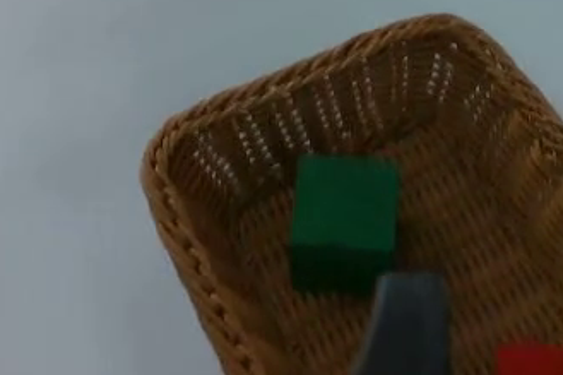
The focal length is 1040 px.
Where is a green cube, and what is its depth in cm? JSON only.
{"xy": [344, 196], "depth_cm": 49.0}
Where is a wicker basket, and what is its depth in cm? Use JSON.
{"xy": [546, 259], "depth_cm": 52.1}
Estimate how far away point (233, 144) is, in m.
0.530
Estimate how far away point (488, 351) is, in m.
0.497
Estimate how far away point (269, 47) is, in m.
0.622
